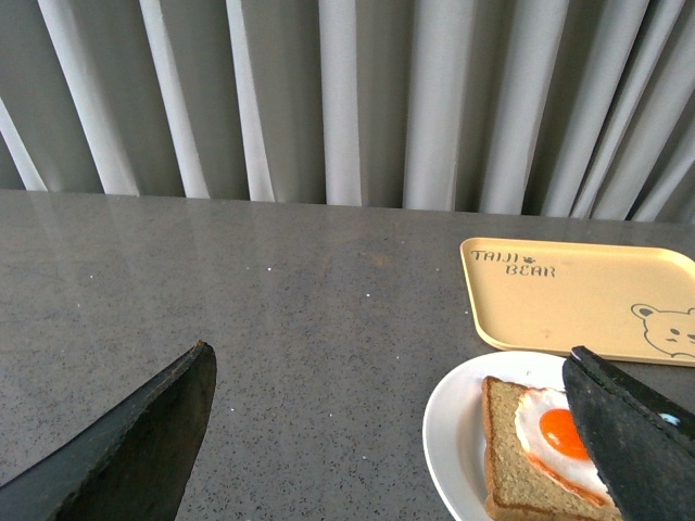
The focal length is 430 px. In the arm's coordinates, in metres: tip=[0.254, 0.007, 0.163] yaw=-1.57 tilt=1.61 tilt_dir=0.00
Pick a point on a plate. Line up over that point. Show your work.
Plate: pixel (452, 433)
Spot straight below the gripper: below the image
Gap right in the image ≈ 0.078 m
Gap up in the image ≈ 0.154 m
Image right, in the arm's axes = (cos(yaw), sin(yaw)) = (cos(-1.57), sin(-1.57)) = (0.001, -1.000)
Image up, in the arm's axes = (-sin(yaw), cos(yaw)) = (1.000, 0.001)
Move = gap right × image right + gap up × image up = 0.078 × (0.001, -1.000) + 0.154 × (1.000, 0.001) = (0.154, -0.078) m
Target = tip + move = (0.254, 0.007) + (0.154, -0.078) = (0.408, -0.071) m
Length of the move = √(0.154² + (-0.078)²) = 0.173 m
Lined up already (within 0.02 m)? 0.173 ≥ 0.02, so no
